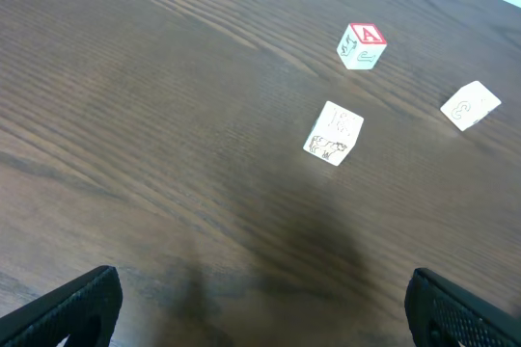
Q1. Which way do you tap the cube at (474, 101), right or left in this view, to close the gap between it and the block at (332, 139)?
A1. Left.

Q2. To tap the block at (332, 139) on the edge nearest to the gripper, which edge should the gripper aim for, right or left as seen by the camera?
A2. Left.

Q3. From the camera's view, to which side is the gripper displaced from the cube at (474, 101), left or right?
A3. Left.

